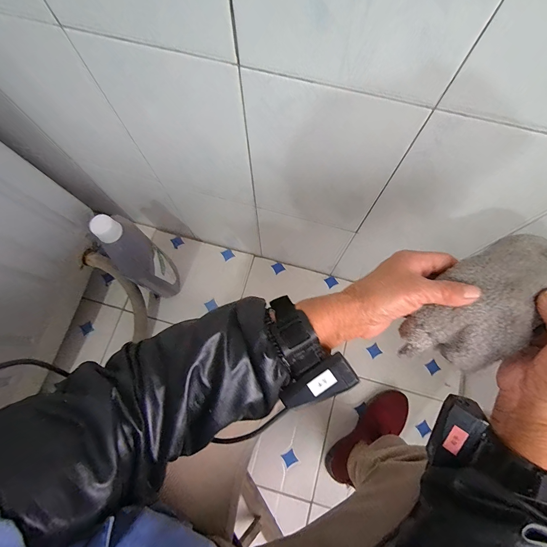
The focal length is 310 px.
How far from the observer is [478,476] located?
0.822ft

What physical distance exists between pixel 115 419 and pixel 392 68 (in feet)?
1.256

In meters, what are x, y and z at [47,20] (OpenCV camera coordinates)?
(-0.279, -0.313, 0.380)

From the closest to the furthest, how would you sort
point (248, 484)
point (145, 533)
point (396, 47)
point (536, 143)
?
point (145, 533) → point (396, 47) → point (536, 143) → point (248, 484)

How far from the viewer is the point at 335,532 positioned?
37.5 cm

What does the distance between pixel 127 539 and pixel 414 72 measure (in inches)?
17.24

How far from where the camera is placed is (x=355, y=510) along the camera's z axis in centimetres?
37.8

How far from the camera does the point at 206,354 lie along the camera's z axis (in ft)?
0.882

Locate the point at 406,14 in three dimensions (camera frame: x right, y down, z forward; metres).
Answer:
(0.103, -0.201, 0.238)

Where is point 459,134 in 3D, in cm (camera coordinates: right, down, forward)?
(20.0, -15.0, 33.0)

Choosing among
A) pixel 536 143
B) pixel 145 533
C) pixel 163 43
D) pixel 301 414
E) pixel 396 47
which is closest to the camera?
pixel 145 533

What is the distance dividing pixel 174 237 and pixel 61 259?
32.9 cm

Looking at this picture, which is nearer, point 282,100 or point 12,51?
point 282,100

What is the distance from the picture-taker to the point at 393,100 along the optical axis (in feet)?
1.009

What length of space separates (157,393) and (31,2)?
44.5cm

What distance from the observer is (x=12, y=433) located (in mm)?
212

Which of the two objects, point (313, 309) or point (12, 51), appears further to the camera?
point (12, 51)

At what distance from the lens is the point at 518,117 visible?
0.293 metres

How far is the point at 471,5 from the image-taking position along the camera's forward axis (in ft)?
0.727

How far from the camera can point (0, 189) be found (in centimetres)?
49.9

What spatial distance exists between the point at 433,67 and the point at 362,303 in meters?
0.214

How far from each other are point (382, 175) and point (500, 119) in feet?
0.454
